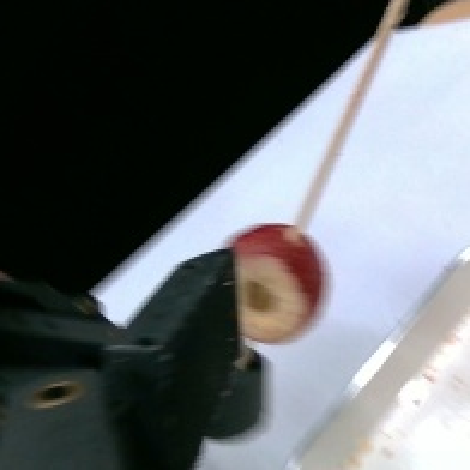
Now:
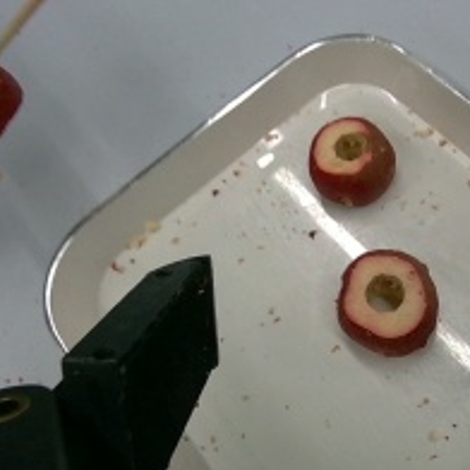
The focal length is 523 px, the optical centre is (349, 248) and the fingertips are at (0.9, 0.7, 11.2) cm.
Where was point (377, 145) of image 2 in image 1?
out of view
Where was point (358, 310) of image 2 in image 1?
out of view
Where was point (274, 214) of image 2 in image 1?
out of view
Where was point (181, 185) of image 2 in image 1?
[384, 403]
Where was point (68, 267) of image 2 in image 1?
out of view
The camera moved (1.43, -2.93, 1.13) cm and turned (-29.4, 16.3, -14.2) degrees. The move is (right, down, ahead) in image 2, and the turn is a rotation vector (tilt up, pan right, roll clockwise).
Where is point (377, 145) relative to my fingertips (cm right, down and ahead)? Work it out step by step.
Match in image 1: out of view, so can't triangulate
Depth by eye ≈ 16.9 cm
Right of the camera = (x − centre x) × depth / focal length = (377 − 349) × 16.9 / 523 = 0.9 cm
Down from the camera = (y − centre y) × depth / focal length = (145 − 248) × 16.9 / 523 = -3.3 cm
Offset = (right, down, depth) − fingertips = (0.9, -3.3, 16.9) − (0.9, 0.7, 11.2) = (0.0, -4.0, 5.7) cm
Between the fingers? no
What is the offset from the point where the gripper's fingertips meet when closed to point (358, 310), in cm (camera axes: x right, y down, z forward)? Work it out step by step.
Match in image 1: out of view, so can't triangulate
Depth by eye ≈ 14.6 cm
Right of the camera = (x − centre x) × depth / focal length = (358 − 349) × 14.6 / 523 = 0.3 cm
Down from the camera = (y − centre y) × depth / focal length = (310 − 248) × 14.6 / 523 = 1.7 cm
Offset = (right, down, depth) − fingertips = (0.3, 1.7, 14.6) − (0.9, 0.7, 11.2) = (-0.6, 1.0, 3.4) cm
Between the fingers? no
